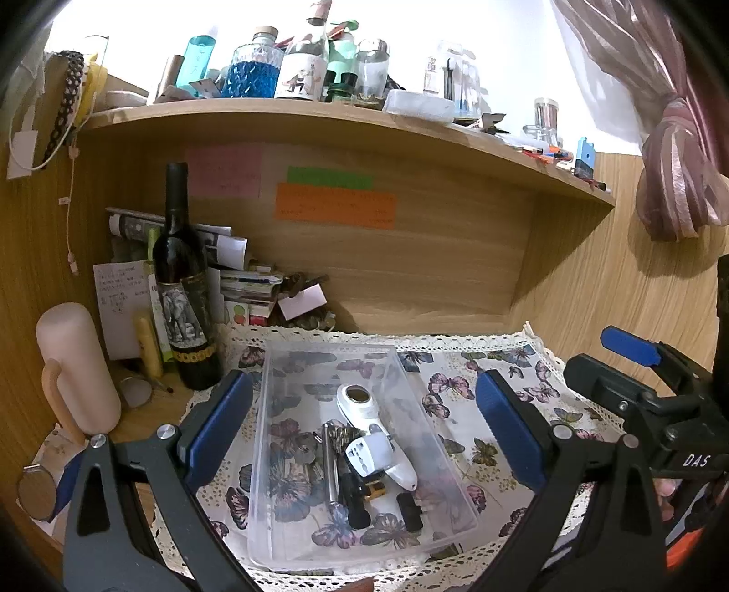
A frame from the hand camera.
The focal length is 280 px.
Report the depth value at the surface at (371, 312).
53.9cm
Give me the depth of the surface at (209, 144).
36.4cm
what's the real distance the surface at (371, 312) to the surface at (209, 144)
42.9cm
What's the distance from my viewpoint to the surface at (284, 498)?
20.1cm
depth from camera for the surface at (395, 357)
34.0cm
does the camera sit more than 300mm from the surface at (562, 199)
yes
